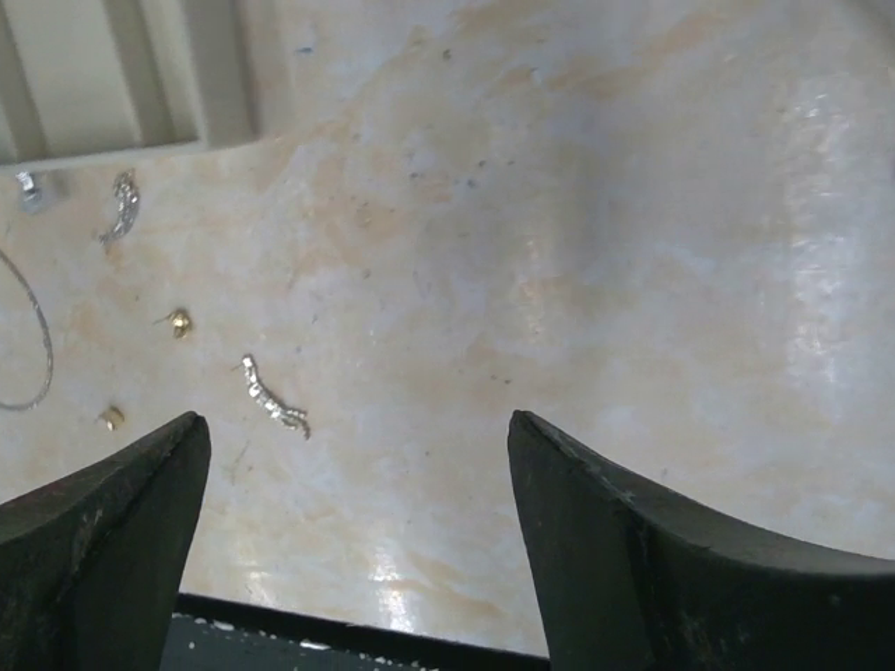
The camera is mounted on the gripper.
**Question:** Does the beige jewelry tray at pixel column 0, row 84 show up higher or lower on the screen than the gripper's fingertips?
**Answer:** higher

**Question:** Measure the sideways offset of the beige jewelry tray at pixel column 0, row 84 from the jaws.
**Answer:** left by 17.0 cm

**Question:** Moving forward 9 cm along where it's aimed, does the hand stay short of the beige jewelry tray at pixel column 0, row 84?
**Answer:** yes

